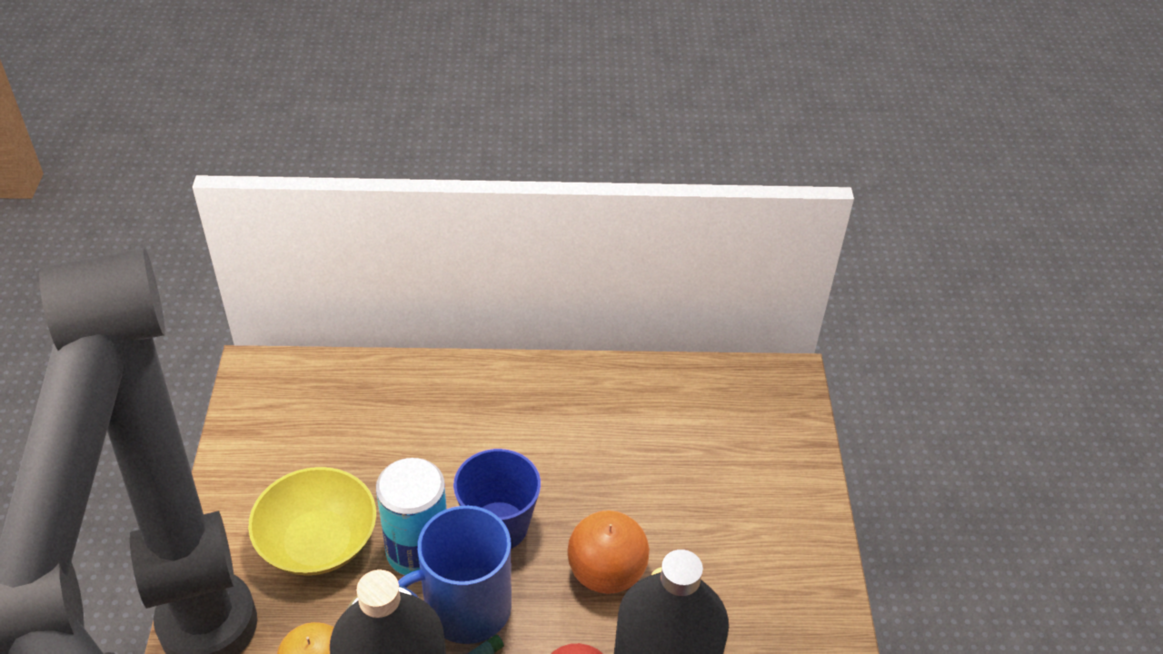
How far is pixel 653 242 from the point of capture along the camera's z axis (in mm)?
1419

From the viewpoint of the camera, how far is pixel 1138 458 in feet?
8.33

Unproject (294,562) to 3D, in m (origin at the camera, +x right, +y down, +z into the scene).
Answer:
(-0.294, 0.241, 1.246)

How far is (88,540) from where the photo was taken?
2.33 meters

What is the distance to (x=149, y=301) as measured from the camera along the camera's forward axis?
36.84 inches

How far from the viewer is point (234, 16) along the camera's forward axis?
354.6 centimetres

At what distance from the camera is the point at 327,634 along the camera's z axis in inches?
44.59

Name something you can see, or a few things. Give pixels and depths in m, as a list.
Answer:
- bowl (313, 520): 1.283 m
- cup (501, 488): 1.294 m

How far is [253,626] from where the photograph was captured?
3.888 feet

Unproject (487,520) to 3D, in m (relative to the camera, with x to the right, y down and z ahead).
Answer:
(-0.091, 0.188, 1.179)

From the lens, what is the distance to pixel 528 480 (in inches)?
49.77

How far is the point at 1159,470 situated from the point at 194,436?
1.99m

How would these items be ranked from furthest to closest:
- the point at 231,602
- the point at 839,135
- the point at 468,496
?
the point at 839,135 → the point at 468,496 → the point at 231,602

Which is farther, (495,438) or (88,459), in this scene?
(495,438)

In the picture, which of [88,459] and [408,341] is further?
[408,341]

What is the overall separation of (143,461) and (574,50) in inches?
104.46

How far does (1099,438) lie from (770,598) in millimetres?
1608

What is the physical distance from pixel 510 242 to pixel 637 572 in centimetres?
42.5
